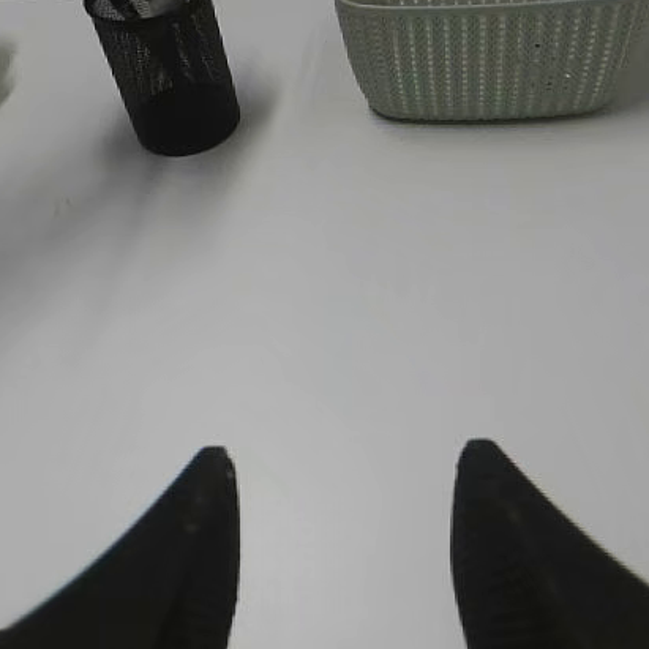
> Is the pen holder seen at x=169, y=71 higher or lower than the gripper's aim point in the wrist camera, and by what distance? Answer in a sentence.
Offset is 2.6 cm up.
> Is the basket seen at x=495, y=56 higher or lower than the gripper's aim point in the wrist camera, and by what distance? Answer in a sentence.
Offset is 3.7 cm up.
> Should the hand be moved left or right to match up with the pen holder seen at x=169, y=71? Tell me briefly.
Confirmed: left.
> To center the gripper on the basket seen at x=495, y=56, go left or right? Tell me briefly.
right
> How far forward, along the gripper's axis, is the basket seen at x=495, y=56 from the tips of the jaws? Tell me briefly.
Roughly 38.5 cm ahead of the tips.
